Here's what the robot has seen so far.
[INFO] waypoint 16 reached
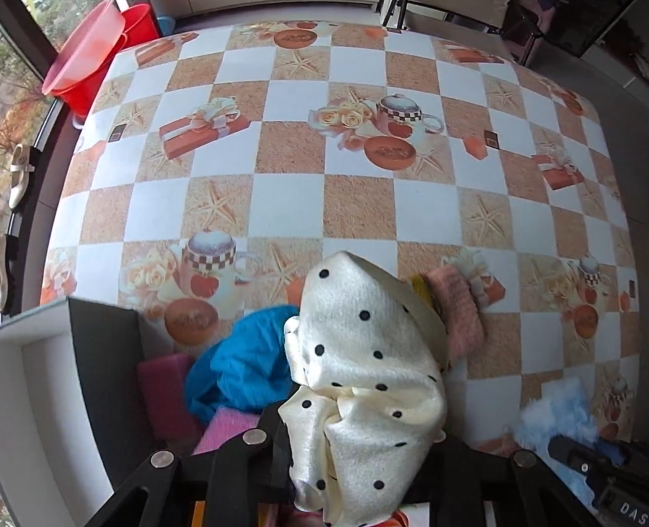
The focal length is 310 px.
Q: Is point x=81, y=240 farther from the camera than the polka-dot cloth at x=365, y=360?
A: yes
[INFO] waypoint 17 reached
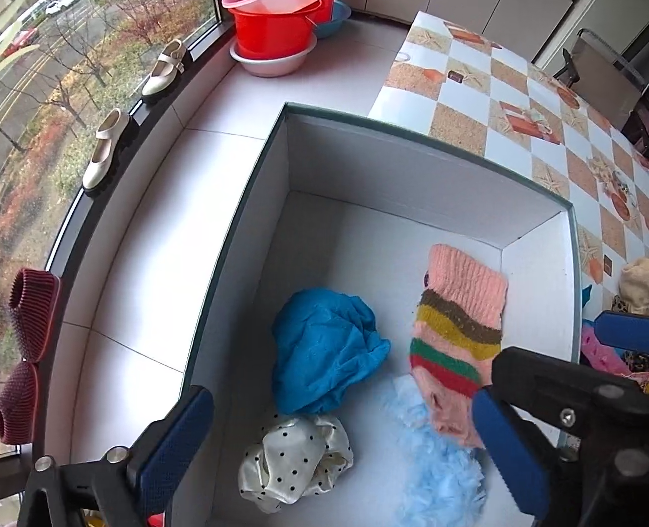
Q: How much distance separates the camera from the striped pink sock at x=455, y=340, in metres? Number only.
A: 0.195
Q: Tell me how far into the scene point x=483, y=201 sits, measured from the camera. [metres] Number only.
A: 0.196
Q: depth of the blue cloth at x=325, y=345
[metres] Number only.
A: 0.165
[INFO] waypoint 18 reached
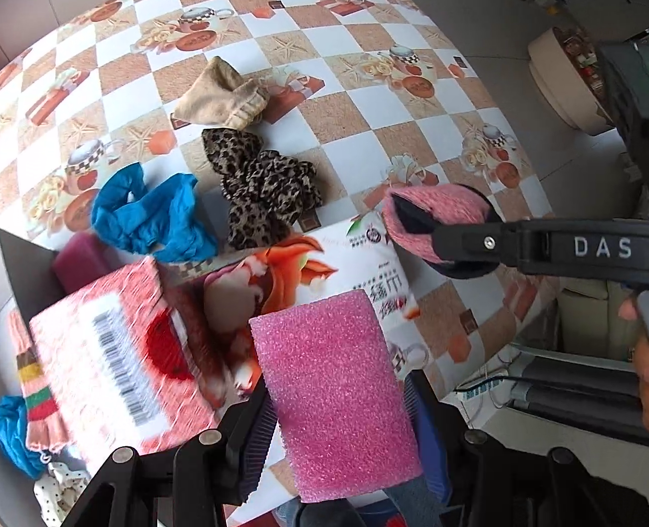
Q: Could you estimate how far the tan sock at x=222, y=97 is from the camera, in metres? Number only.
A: 0.230
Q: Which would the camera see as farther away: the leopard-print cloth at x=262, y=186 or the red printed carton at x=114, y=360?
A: leopard-print cloth
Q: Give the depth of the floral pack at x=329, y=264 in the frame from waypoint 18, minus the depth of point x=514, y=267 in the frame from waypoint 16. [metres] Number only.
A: -0.050
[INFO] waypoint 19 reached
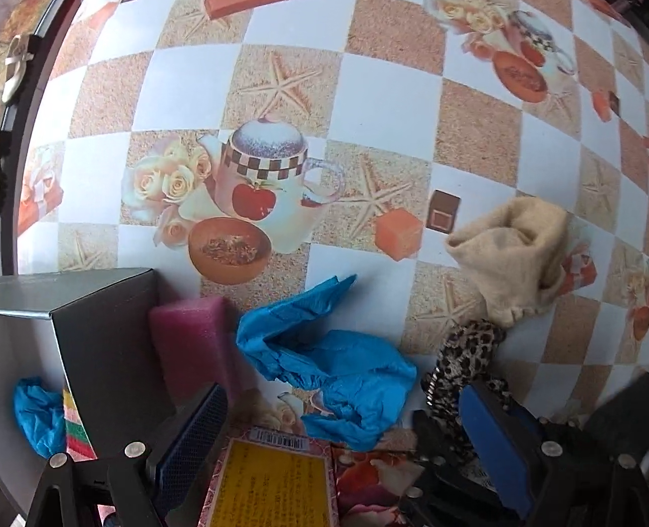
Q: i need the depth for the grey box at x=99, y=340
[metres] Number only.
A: 0.112
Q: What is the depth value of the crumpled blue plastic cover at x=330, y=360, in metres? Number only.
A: 0.166
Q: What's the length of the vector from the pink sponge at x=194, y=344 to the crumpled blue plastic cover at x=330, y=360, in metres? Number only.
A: 0.080
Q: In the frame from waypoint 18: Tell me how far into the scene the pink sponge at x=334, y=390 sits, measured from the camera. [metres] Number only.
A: 0.092
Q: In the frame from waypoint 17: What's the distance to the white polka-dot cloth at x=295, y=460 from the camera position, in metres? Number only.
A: 0.141
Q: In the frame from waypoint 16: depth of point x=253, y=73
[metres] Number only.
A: 0.299
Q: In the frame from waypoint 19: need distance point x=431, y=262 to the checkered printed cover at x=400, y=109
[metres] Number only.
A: 0.097
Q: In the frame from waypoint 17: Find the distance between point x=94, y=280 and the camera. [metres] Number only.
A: 0.709
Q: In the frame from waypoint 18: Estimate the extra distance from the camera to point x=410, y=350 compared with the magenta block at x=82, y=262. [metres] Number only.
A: 0.078
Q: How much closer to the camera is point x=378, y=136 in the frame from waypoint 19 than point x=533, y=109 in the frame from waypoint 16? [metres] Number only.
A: 0.143
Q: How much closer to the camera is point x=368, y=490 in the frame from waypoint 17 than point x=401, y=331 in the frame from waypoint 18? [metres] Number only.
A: 0.110
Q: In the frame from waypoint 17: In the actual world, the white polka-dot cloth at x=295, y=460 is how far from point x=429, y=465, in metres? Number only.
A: 0.087
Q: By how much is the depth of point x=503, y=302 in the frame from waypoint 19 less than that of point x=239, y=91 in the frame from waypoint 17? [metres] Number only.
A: 0.849
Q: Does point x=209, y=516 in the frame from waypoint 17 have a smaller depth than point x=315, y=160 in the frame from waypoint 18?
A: yes
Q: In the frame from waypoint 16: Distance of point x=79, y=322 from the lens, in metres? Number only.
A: 0.154
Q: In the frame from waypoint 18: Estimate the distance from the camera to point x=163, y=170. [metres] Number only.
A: 0.259
